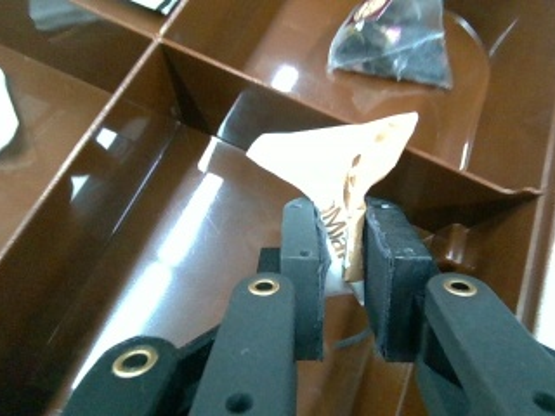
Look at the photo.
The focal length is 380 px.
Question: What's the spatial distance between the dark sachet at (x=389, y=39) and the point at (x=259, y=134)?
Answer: 7.5 cm.

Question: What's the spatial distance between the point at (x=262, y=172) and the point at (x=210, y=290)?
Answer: 5.2 cm.

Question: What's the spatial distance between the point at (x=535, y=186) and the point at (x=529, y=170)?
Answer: 0.9 cm.

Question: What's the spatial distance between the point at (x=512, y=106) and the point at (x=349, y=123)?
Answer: 9.2 cm.

